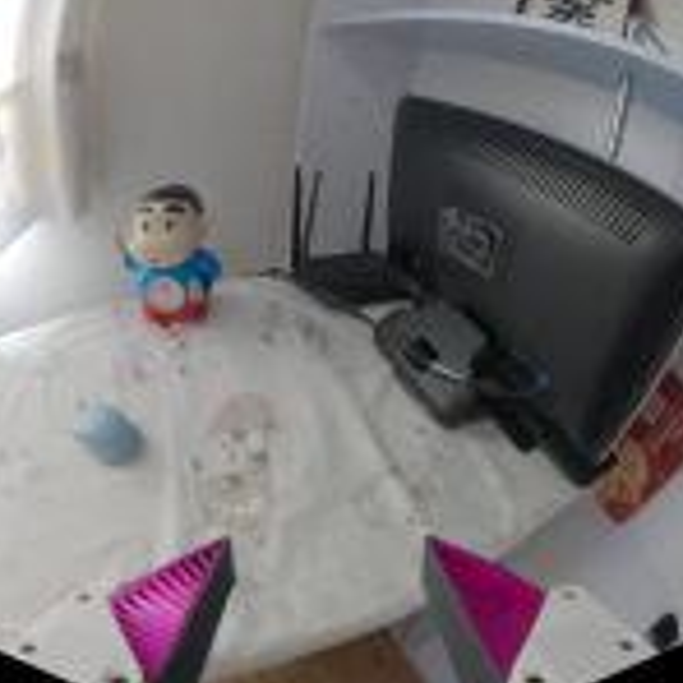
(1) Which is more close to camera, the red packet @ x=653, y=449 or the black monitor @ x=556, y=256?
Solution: black monitor
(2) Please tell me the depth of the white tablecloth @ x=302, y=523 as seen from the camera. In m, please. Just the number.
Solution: 0.380
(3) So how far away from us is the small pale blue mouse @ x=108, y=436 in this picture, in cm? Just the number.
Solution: 38.5
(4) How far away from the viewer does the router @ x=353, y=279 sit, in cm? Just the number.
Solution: 72.9
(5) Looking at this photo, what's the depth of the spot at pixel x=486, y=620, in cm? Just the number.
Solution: 8.3
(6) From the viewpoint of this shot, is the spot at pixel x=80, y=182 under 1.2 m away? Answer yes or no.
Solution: Yes
